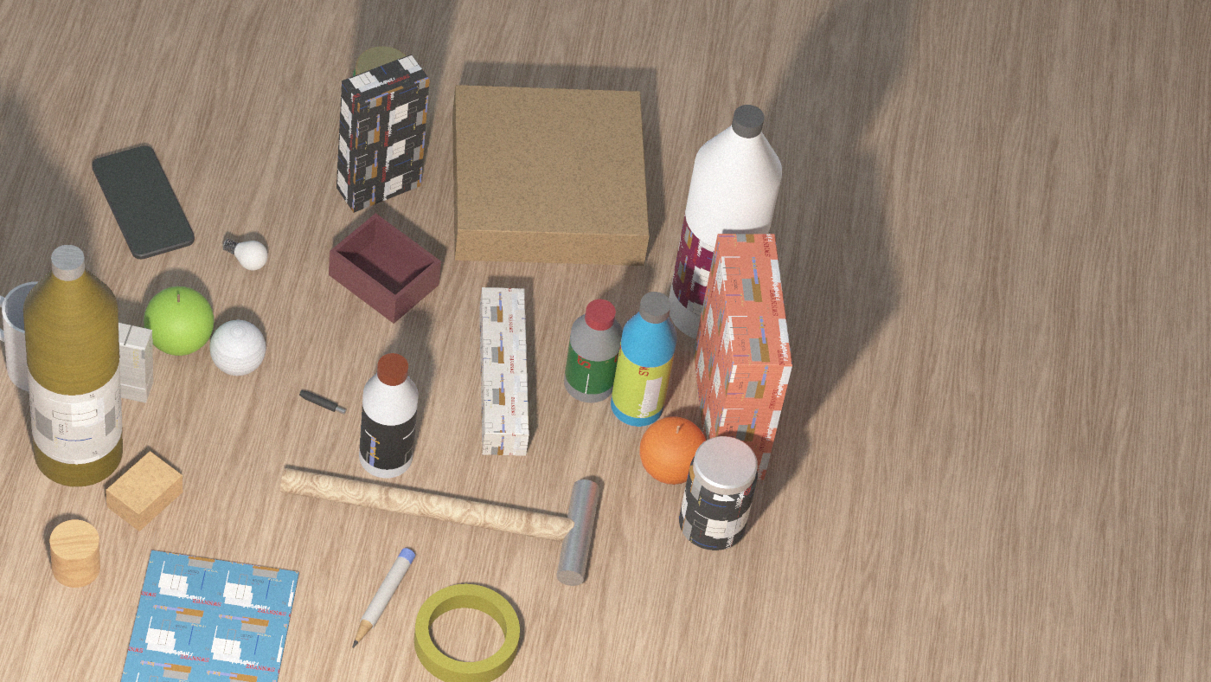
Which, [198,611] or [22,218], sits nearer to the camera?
[198,611]

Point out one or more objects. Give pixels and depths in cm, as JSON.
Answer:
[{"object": "bottle", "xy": [73, 372], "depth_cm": 301.6}, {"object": "box", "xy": [381, 132], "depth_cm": 332.8}]

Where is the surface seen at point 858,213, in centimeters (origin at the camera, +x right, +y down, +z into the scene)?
(27.5, -13.9, 348.0)

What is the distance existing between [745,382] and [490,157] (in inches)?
17.88

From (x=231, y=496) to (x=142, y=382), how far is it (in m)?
0.149

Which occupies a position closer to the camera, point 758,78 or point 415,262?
point 415,262

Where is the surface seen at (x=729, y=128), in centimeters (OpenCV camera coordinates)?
(12.2, -20.9, 315.7)

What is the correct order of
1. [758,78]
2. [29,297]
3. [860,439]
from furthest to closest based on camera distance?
1. [758,78]
2. [860,439]
3. [29,297]

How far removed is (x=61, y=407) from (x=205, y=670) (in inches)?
11.27

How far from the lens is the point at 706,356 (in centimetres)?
325.9

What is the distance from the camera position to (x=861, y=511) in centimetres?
324.5

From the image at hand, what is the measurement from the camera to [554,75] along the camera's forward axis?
3556 mm

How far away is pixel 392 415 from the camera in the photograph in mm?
3126

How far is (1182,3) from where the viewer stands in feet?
12.201

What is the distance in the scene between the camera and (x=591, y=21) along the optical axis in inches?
142.13

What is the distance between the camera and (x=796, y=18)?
3644 mm

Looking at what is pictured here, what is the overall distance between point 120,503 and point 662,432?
54.0cm

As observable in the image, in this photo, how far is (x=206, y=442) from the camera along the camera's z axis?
3215mm
